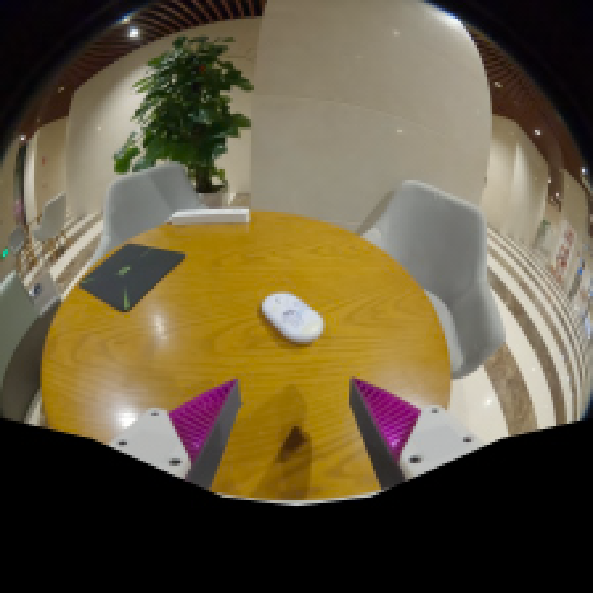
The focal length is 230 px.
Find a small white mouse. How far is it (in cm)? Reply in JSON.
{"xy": [292, 319], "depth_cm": 31.7}
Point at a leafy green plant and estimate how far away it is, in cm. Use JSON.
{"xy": [183, 115], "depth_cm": 98.2}
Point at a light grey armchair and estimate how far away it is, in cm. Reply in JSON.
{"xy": [440, 236], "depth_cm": 89.6}
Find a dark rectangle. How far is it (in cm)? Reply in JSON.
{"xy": [131, 273], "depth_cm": 40.5}
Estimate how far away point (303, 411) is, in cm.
23.7
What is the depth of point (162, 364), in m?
0.264
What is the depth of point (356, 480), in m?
0.172
